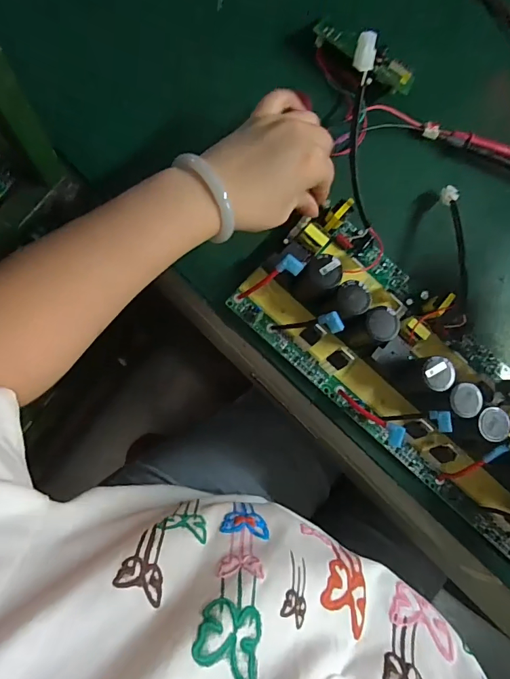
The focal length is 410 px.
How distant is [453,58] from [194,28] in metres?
0.287

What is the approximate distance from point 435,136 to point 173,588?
0.435 metres

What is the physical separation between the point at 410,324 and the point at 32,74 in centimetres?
37.5

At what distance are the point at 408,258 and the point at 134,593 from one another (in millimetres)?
352

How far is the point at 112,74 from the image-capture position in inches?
14.85

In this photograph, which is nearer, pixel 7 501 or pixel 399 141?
pixel 7 501

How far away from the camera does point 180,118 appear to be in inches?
16.03

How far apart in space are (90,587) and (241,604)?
0.069 meters

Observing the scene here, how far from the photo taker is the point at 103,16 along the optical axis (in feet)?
1.210

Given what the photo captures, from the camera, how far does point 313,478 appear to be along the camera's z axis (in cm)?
54.0

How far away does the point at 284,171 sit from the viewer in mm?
283

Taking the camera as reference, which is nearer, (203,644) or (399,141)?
(203,644)

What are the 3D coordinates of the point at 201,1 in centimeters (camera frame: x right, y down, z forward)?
(-5.1, -32.7, 40.1)

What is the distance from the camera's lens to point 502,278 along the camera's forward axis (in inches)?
16.23

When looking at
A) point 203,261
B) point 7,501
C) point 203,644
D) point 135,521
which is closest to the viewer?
point 203,644

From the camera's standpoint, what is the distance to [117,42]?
378 mm

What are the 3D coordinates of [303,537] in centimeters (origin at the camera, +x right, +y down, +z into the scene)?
(3.1, 12.5, 26.2)

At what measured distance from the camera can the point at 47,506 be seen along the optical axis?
22.0 centimetres

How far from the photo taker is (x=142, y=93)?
0.391 m

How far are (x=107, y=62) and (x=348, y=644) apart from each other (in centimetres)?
48.1

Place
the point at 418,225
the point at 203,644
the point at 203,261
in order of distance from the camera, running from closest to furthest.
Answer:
1. the point at 203,644
2. the point at 203,261
3. the point at 418,225

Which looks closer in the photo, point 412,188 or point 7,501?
point 7,501

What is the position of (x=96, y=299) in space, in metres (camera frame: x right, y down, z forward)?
(-0.103, -0.026, 0.270)
